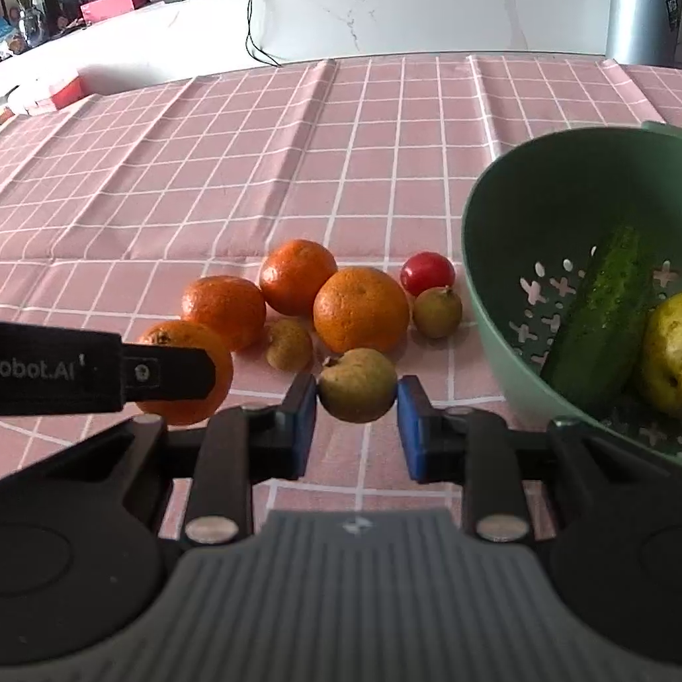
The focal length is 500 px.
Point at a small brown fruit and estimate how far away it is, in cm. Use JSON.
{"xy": [356, 385], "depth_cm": 13.0}
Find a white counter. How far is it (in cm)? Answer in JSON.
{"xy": [432, 1], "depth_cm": 146.8}
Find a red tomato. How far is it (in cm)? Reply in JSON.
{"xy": [428, 272], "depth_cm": 26.2}
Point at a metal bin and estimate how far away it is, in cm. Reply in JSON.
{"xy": [645, 8], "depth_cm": 116.0}
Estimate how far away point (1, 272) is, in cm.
34.1
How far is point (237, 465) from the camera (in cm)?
7.4
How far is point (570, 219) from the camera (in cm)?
25.9
